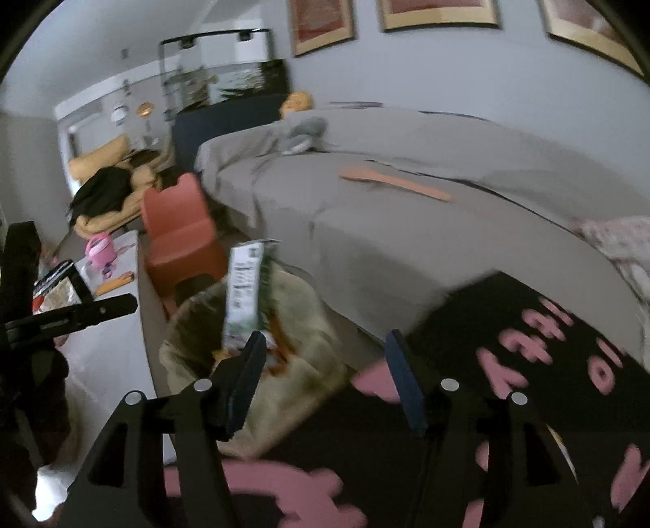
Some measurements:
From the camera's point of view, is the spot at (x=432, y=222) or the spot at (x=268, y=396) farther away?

spot at (x=432, y=222)

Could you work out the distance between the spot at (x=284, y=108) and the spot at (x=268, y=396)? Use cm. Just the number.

209.8

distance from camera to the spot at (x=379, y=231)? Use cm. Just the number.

61.5

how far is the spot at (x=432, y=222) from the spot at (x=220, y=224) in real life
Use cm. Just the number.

143.3

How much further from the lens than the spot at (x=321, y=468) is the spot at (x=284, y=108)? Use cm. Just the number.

152.6

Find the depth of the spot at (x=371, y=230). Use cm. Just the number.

63.0

